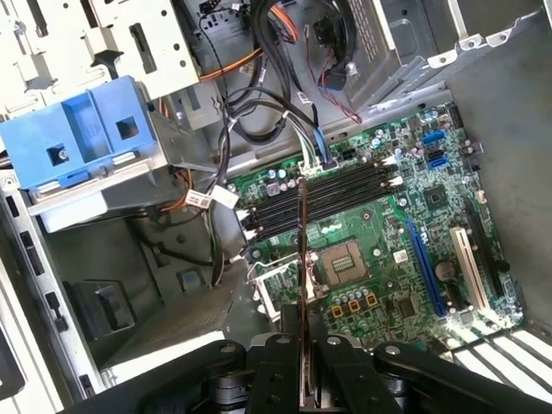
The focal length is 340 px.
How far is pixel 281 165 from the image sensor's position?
13.31 inches

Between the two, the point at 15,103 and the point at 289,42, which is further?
the point at 289,42

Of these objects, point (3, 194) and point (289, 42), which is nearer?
point (3, 194)

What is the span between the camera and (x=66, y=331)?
0.663 ft

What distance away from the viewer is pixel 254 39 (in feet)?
0.96

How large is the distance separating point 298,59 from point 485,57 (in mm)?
164

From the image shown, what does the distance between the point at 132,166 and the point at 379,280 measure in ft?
0.86

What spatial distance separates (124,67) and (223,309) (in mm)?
170

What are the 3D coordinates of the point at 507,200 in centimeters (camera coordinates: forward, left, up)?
(31.3, -21.4, 0.9)

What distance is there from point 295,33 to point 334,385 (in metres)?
0.29

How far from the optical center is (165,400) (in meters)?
0.09

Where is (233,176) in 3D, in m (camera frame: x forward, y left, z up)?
(0.347, 0.044, 0.035)

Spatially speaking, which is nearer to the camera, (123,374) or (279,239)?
(123,374)

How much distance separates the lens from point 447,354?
0.33 meters

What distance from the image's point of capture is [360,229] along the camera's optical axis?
344 mm

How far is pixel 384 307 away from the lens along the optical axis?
351mm

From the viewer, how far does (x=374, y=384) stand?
86 millimetres

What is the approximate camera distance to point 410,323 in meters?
0.35

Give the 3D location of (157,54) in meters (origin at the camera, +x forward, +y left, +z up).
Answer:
(0.192, 0.067, 0.088)

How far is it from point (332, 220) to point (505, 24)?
207 mm

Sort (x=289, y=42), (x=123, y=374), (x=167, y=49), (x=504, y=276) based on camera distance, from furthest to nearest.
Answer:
(x=504, y=276), (x=289, y=42), (x=123, y=374), (x=167, y=49)

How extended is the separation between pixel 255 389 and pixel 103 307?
166mm

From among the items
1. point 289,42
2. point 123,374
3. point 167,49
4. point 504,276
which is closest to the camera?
point 167,49
